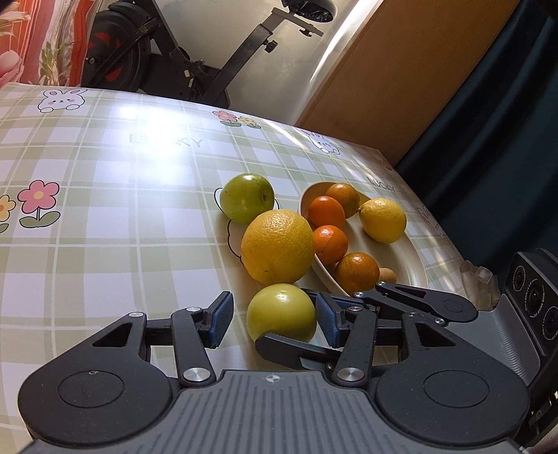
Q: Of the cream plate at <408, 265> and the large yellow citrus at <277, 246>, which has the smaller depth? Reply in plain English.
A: Looking at the cream plate at <408, 265> and the large yellow citrus at <277, 246>, the camera sits closer to the large yellow citrus.
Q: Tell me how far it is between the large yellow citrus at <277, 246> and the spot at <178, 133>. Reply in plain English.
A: The large yellow citrus at <277, 246> and the spot at <178, 133> are 20 centimetres apart.
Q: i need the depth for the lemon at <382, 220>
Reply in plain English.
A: The camera sees the lemon at <382, 220> at a depth of 28 centimetres.
